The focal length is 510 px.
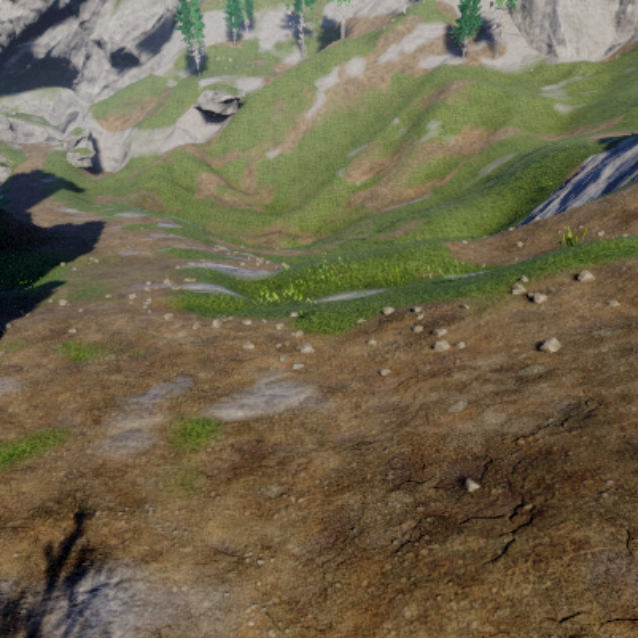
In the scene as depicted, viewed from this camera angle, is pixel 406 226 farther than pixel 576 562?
Yes

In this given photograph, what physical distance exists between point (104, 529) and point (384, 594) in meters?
4.05

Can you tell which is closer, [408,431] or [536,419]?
[536,419]

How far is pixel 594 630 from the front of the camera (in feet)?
13.4

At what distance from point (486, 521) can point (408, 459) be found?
178cm

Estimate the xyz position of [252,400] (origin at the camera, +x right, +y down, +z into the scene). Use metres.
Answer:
(-1.34, 1.63, 9.86)

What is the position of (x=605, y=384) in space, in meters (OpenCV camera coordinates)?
(3.92, 0.97, 7.47)

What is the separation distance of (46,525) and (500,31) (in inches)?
3266

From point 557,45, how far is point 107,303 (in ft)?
249

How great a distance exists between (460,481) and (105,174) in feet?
267

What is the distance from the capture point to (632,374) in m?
7.53

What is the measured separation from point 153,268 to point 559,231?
17664 mm

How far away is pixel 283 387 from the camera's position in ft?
33.7

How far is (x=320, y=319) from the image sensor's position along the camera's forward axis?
546 inches

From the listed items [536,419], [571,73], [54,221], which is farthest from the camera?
[571,73]

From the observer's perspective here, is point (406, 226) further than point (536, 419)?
Yes

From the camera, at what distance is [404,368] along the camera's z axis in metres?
9.97

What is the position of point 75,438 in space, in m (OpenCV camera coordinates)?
(-4.50, 2.20, 8.76)

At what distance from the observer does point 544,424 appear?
691 cm

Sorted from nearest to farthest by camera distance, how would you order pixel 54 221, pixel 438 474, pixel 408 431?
pixel 438 474 < pixel 408 431 < pixel 54 221

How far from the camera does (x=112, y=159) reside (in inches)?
3070

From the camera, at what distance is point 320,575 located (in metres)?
5.67

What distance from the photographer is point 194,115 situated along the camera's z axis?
77.1 m
